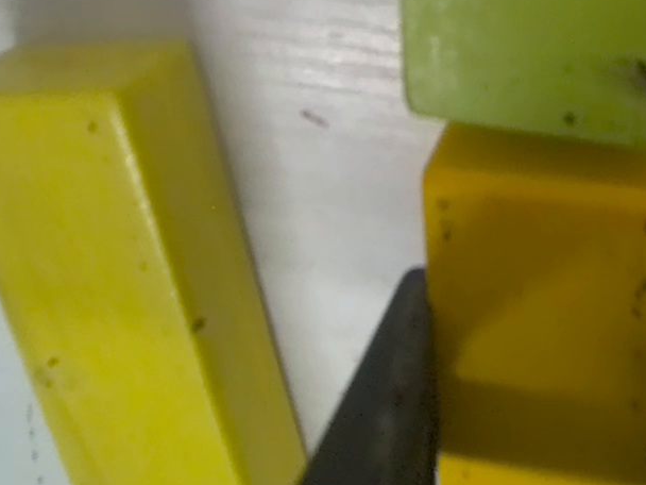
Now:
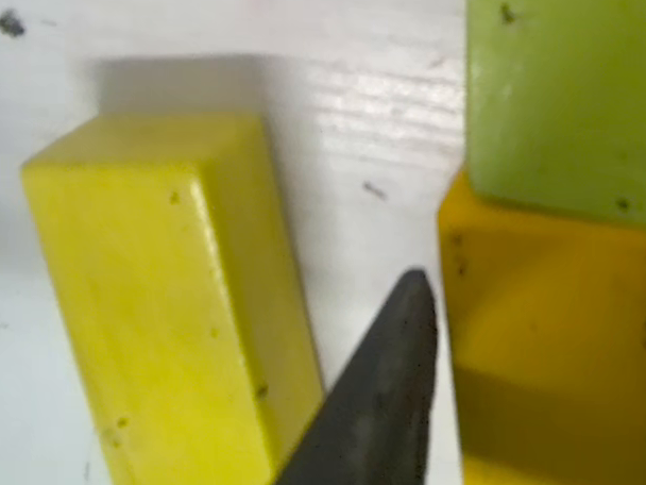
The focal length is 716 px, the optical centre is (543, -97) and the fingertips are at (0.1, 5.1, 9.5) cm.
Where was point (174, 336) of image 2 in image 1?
[101, 271]
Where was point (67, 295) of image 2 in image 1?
out of view
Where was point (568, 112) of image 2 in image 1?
[509, 23]
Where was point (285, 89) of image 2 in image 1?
[214, 15]
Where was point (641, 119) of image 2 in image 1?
[586, 29]
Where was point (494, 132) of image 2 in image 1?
[431, 48]
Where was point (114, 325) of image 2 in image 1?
[37, 263]
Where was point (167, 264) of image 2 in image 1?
[89, 197]
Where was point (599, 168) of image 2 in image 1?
[543, 82]
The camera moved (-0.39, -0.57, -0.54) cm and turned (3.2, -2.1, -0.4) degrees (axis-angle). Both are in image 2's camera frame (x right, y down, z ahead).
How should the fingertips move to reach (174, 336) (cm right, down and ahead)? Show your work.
Match in image 1: (101, 271)
Lens distortion: small
With the camera's turn undone = (101, 271) rotated by (-3.2, 2.1, 0.4) degrees = (121, 311)
Shift in x = 121 − 174 = -53 px
Pixels from centre = 121 − 543 = -422 px
Depth = (focal length × move right − pixels from centre × move ahead) / shift = (716 × (-0.39) − (-422) × (-0.54)) / (-53) = (-279.24 − 227.88) / (-53) = -507.12 / (-53) = 9.6 cm
Right of the camera ≈ -5.0 cm
Down from the camera ≈ 5.4 cm
Offset = (right, down, depth) − fingertips = (-5.0, 5.4, 9.6) − (0.1, 5.1, 9.5) = (-5.1, 0.3, 0.1) cm
Would closing now pinch that exact spot? no
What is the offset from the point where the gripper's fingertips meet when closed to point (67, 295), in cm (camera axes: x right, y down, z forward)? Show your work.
Match in image 1: out of view, so can't triangulate
Depth ≈ 10.0 cm
Right of the camera ≈ -6.7 cm
Down from the camera ≈ 5.1 cm
Offset = (right, down, depth) − fingertips = (-6.7, 5.1, 10.0) − (0.1, 5.1, 9.5) = (-6.8, 0.0, 0.5) cm
Would closing now pinch that exact spot? no
